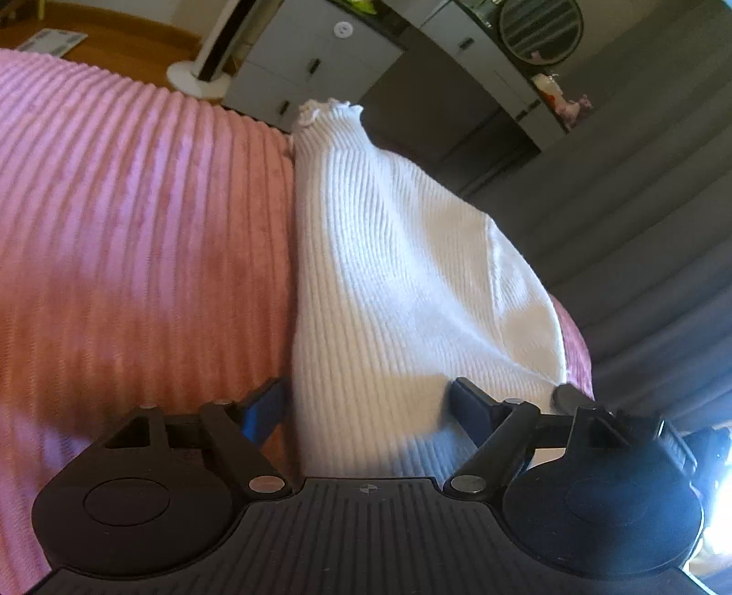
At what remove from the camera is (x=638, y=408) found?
2.622 feet

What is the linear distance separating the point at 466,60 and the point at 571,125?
627 mm

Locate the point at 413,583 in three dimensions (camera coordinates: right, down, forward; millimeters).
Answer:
(7, 43, 40)

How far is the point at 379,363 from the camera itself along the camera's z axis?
0.131 m

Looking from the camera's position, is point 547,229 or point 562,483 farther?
point 547,229

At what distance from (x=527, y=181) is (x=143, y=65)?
160.6 centimetres

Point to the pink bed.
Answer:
(137, 237)

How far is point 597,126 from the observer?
1038 mm

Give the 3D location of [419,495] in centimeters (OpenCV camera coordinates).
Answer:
(1.0, 3.7, 6.0)

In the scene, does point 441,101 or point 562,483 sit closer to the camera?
point 562,483

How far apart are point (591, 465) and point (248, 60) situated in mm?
1165

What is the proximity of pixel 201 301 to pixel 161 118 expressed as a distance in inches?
4.87

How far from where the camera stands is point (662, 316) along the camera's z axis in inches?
31.24

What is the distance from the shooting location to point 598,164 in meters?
1.031

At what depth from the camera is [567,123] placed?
1.183m

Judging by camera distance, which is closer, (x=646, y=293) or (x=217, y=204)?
(x=217, y=204)

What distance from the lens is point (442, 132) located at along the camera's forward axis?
157.3 centimetres

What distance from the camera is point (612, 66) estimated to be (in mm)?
990
